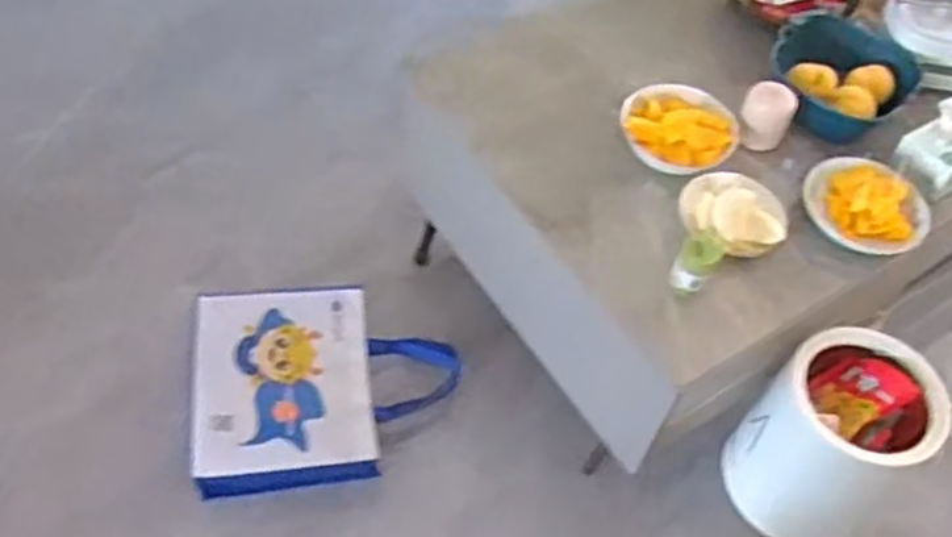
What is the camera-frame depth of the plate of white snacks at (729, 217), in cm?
128.9
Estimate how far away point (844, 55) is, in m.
1.390
